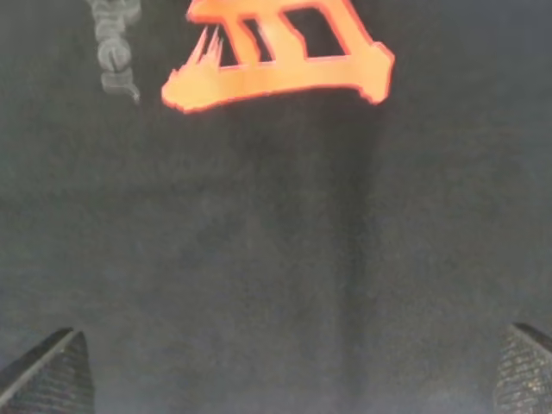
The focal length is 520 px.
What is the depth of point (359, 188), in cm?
15.3
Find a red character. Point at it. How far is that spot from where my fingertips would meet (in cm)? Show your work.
Where the fingertips would meet: at (288, 339), depth ≈ 12.0 cm
Red character: at (276, 60), depth ≈ 14.5 cm
Forward = object depth − fingertip depth = 14.5 − 12.0 = 2.5 cm
Right of the fingertips ≈ -0.3 cm
Down from the fingertips ≈ -7.1 cm
Distance = √(forward² + right² + down²) = √(2.5² + (-0.3)² + (-7.1)²) = 7.5 cm
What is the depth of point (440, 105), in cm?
14.4
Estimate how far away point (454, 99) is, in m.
0.143
